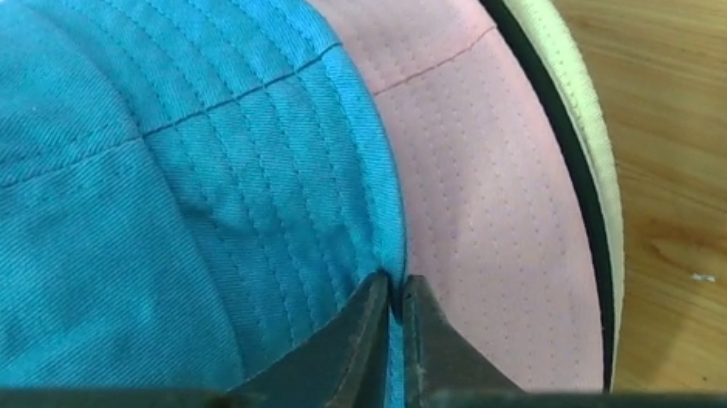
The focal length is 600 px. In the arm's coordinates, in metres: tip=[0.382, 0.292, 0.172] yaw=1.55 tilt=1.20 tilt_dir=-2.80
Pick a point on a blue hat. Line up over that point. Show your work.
Blue hat: at (104, 153)
Going straight down, the gripper lands at: (455, 294)
Error right in the image ≈ -0.029 m
Error up in the image ≈ 0.026 m
Image right, in the arm's axes = (cos(yaw), sin(yaw)) = (cos(1.55), sin(1.55)) = (0.021, 1.000)
Image up, in the arm's axes = (-sin(yaw), cos(yaw)) = (-1.000, 0.021)
Move = error right × image right + error up × image up = -0.029 × (0.021, 1.000) + 0.026 × (-1.000, 0.021) = (-0.027, -0.028) m
New position = tip + move = (0.382, 0.292) + (-0.027, -0.028) = (0.355, 0.264) m
Distance to move = √((-0.027)² + (-0.028)²) = 0.039 m
Already lined up (within 0.02 m)? 0.039 ≥ 0.02, so no
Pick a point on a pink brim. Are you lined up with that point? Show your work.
Pink brim: at (474, 153)
Going straight down, the gripper lands at: (455, 294)
Error right in the image ≈ 0.009 m
Error up in the image ≈ 0.037 m
Image right, in the arm's axes = (cos(yaw), sin(yaw)) = (cos(1.55), sin(1.55)) = (0.021, 1.000)
Image up, in the arm's axes = (-sin(yaw), cos(yaw)) = (-1.000, 0.021)
Move = error right × image right + error up × image up = 0.009 × (0.021, 1.000) + 0.037 × (-1.000, 0.021) = (-0.037, 0.010) m
New position = tip + move = (0.382, 0.292) + (-0.037, 0.010) = (0.345, 0.302) m
Distance to move = √((-0.037)² + 0.010²) = 0.038 m
Lined up (within 0.02 m)? 0.038 ≥ 0.02, so no
